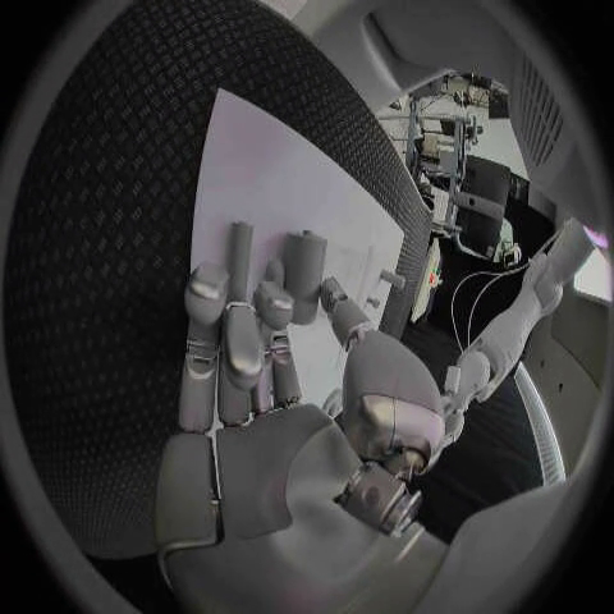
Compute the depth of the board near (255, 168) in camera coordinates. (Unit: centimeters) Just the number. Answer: 10.1
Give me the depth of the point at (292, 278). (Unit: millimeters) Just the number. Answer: 141
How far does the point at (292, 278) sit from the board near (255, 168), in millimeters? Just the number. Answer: 75
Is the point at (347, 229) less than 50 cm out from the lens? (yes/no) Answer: yes
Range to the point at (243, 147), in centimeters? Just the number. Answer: 9.1
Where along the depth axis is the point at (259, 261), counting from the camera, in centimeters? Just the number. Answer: 12.9
